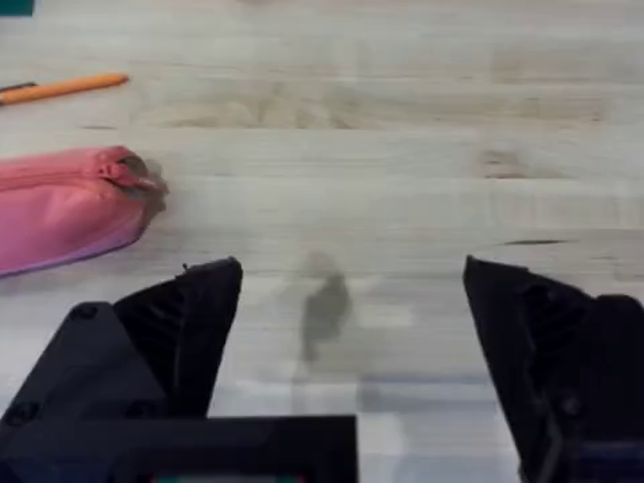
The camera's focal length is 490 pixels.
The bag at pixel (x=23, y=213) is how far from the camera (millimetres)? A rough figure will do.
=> 378
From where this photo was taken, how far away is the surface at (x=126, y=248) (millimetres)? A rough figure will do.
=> 444
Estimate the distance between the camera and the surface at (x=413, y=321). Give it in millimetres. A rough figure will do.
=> 421
